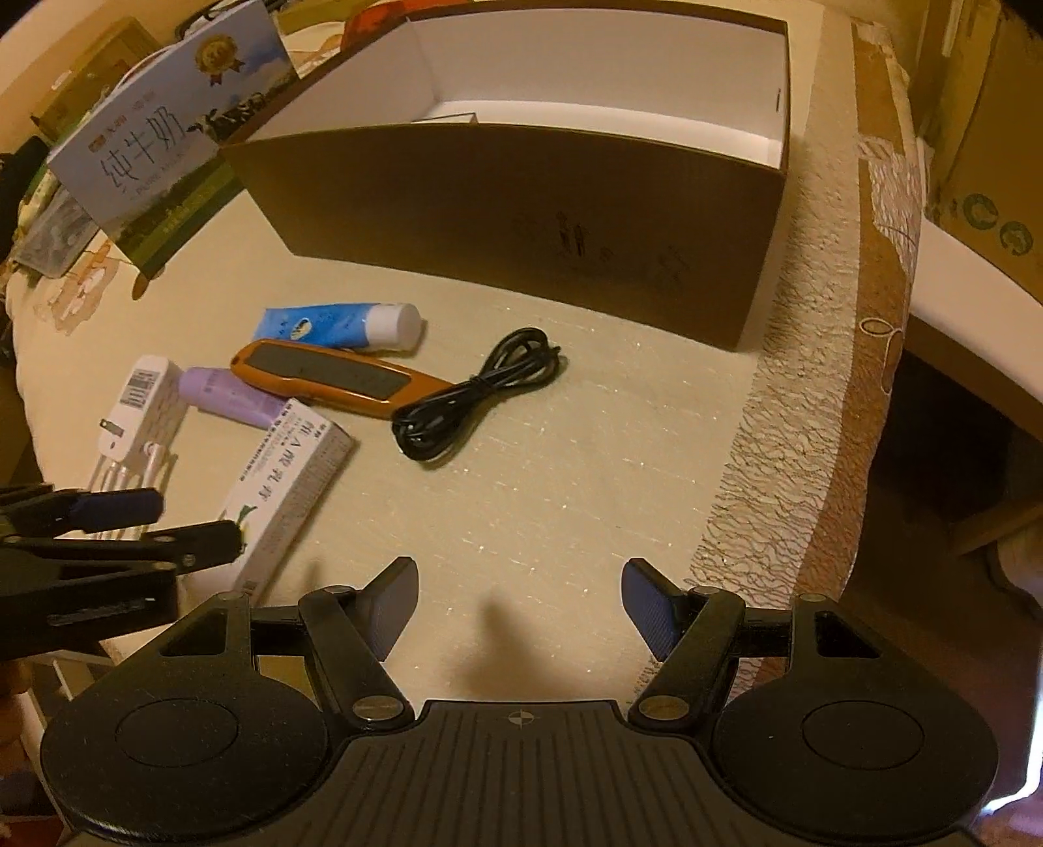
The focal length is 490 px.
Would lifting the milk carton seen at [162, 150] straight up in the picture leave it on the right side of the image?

no

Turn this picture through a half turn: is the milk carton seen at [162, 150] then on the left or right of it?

right

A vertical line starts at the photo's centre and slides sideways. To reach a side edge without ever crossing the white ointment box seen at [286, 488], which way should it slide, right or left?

right

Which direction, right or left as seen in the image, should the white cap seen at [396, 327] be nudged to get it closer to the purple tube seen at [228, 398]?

left

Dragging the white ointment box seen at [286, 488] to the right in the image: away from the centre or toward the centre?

toward the centre

